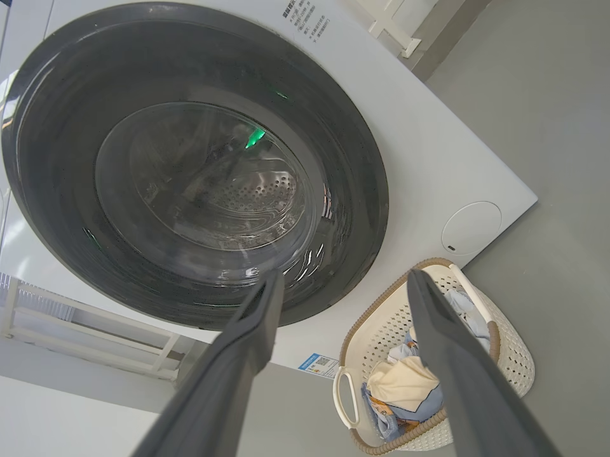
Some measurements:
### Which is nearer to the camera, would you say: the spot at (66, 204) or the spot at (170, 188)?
the spot at (66, 204)

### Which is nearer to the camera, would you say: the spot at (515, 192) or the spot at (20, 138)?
the spot at (20, 138)

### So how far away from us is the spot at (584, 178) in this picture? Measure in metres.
0.438 metres

